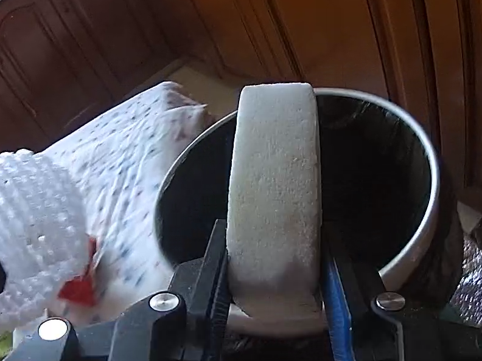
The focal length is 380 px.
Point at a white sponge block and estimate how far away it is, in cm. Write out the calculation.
Location: (274, 191)
Endpoints: (227, 212), (321, 208)
Size in the image = sqrt((321 - 227)^2 + (212 - 208)^2) = 94 px
Physical size ≈ 2.8 cm
Distance from the camera = focal length * physical size / size in the image = 380 * 2.8 / 94 = 11.3 cm
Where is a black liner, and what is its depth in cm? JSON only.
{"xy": [411, 155], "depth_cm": 25.9}
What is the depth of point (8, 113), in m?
1.331
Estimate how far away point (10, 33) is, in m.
1.226
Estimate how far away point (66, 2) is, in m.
1.324
